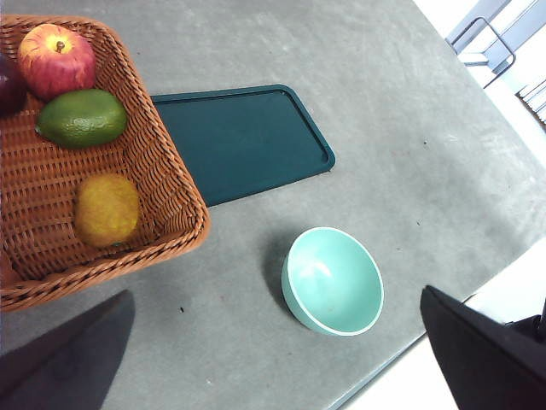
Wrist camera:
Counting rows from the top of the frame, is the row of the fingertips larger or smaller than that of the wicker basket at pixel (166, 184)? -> The row number is larger for the fingertips.
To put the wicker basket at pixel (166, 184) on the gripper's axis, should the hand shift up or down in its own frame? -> Move down.
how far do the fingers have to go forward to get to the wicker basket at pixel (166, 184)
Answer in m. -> I'd say 0.269 meters.
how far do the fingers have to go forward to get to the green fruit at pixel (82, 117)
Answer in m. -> I'd say 0.272 meters.
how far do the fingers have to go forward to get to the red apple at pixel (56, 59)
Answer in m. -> I'd say 0.289 meters.
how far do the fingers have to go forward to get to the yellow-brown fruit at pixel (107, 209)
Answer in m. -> I'd say 0.211 meters.
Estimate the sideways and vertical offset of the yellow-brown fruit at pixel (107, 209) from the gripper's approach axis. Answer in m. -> The gripper should go 0.151 meters left and 0.051 meters down.
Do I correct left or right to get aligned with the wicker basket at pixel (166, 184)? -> I'd say left.
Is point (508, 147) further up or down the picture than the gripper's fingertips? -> In the picture, point (508, 147) appears further up.
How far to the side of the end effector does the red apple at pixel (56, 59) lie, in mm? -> It comes to 212 millimeters left.
